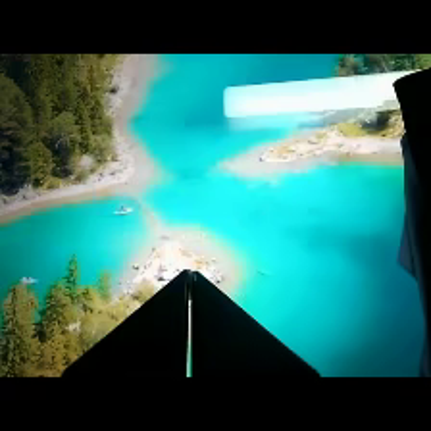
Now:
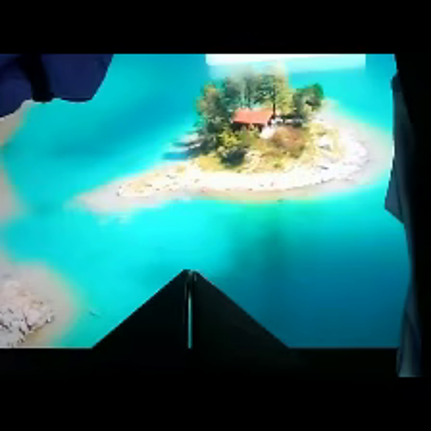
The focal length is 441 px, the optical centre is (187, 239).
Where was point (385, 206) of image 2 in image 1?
[398, 262]
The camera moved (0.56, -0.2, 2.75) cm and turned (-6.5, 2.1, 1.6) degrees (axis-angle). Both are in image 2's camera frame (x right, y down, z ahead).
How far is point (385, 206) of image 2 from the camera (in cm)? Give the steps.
Match in image 1: (398, 262)
Lens distortion: small
Corrected for the turn = (398, 262) rotated by (6.5, -2.1, -1.6) degrees = (379, 206)
Parallax in x = 379 - 385 = -6 px, too small to triangulate
Estimated depth ≈ 43.6 cm
